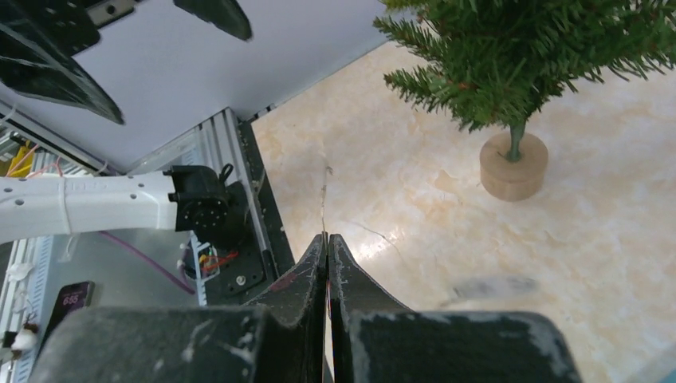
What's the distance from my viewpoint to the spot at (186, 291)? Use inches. Approximately 21.4in.
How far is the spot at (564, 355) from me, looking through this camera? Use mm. 32mm from the camera.
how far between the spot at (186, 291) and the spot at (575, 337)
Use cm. The distance is about 52.0cm.
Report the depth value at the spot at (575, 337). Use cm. The spot at (575, 337) sits about 34.6cm away.
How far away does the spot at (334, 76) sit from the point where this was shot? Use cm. I'd say 66.6cm.
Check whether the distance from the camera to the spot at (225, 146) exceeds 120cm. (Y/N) N
